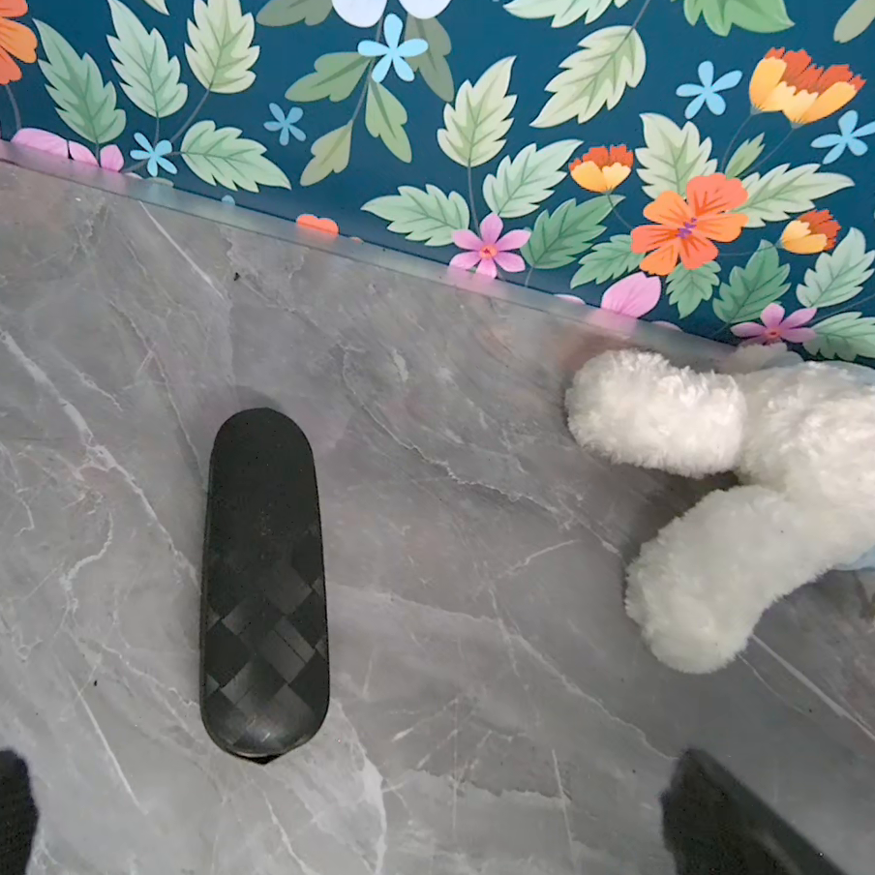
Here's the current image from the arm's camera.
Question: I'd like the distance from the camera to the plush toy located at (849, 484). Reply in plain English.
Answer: Roughly 35 cm.

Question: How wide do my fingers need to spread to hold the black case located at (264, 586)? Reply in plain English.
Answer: Approximately 6 cm.

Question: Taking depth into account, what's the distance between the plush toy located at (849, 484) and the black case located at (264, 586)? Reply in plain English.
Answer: Roughly 32 cm in a straight line.

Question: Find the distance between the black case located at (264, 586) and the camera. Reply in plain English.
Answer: About 31 cm.

